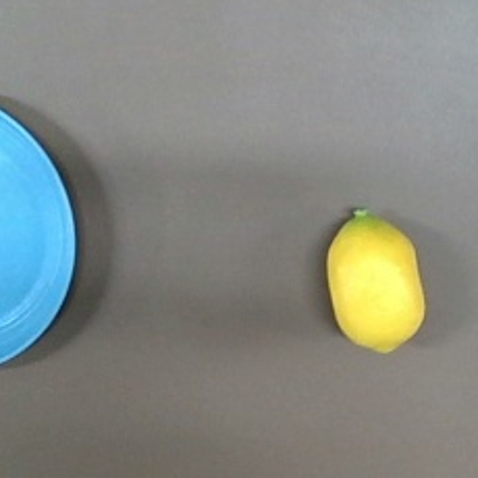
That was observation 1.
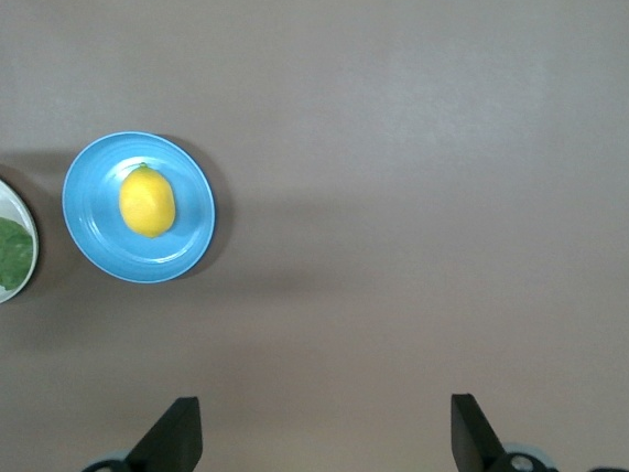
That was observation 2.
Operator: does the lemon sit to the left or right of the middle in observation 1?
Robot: right
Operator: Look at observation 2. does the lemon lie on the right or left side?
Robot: left
